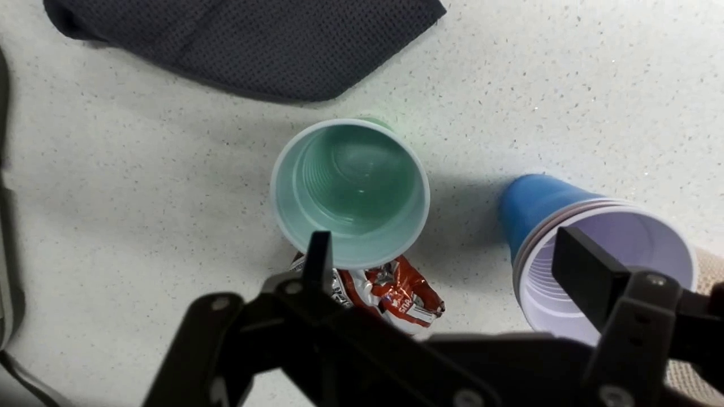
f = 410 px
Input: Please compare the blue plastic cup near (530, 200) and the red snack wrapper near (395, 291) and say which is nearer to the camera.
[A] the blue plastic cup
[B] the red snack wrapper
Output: A
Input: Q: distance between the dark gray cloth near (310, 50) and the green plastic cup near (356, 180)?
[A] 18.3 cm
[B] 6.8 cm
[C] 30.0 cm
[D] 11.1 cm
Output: D
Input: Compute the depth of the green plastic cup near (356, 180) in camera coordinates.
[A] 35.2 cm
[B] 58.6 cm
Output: A
